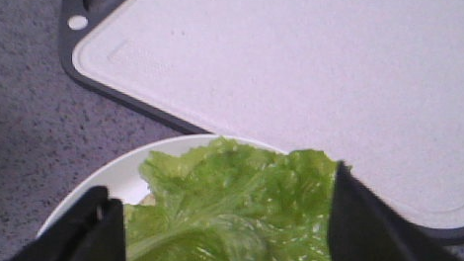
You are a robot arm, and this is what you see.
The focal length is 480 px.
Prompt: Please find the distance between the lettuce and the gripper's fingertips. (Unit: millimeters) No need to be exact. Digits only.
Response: 103

